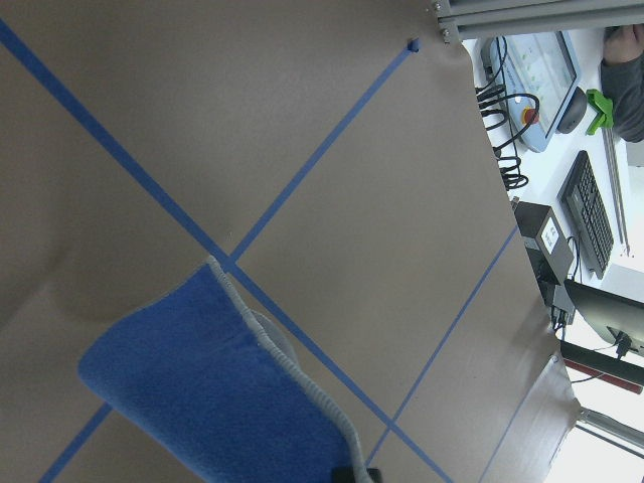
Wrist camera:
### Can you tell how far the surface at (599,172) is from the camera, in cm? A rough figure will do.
About 127cm

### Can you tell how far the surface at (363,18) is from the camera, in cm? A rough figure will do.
About 48cm

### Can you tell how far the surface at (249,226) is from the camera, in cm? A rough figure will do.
About 44cm

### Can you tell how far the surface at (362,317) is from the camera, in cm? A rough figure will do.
About 58cm

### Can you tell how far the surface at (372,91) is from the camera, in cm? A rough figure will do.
About 51cm

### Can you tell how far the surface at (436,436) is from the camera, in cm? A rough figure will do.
About 78cm

